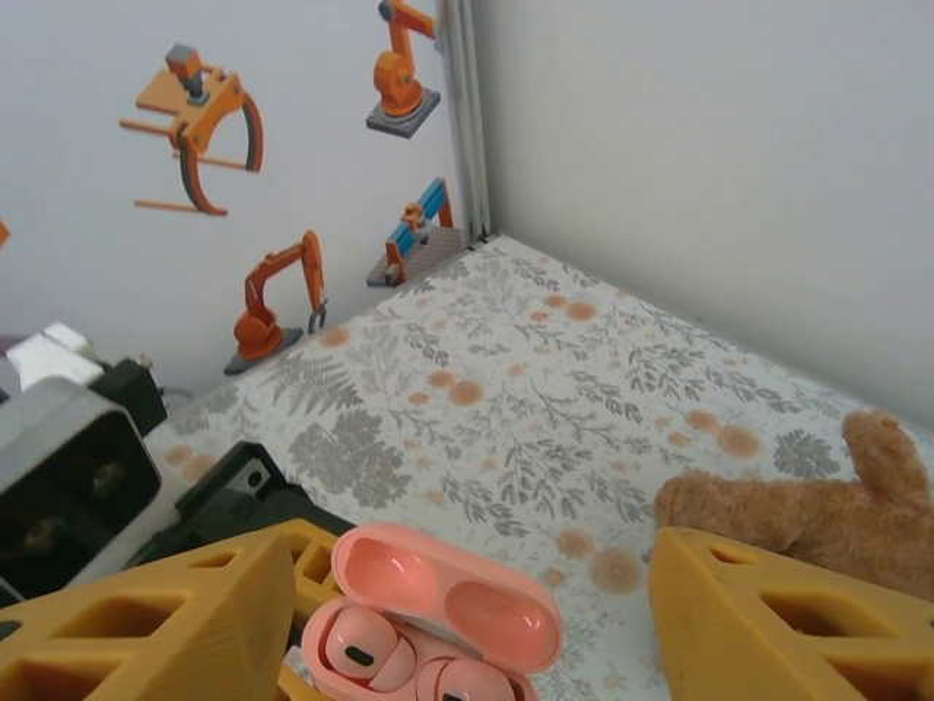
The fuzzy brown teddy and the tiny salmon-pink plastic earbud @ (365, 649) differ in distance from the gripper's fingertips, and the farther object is the fuzzy brown teddy.
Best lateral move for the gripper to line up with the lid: left.
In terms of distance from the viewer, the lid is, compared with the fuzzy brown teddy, closer.
